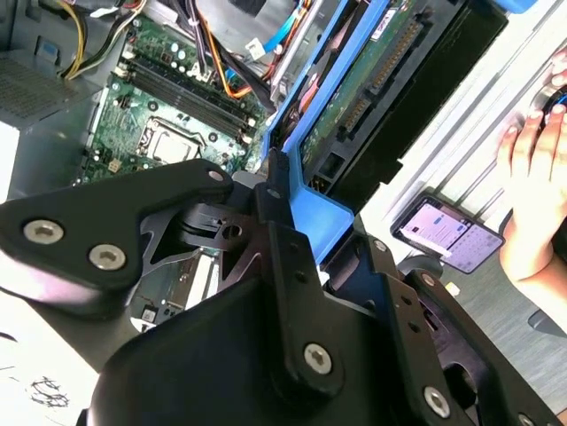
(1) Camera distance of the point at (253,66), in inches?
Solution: 13.4in.
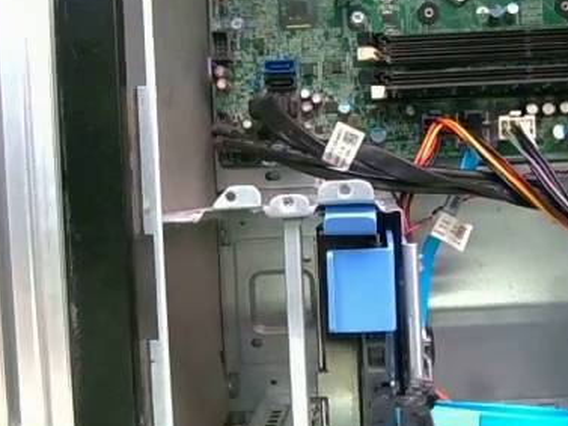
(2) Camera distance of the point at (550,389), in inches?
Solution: 13.1in.
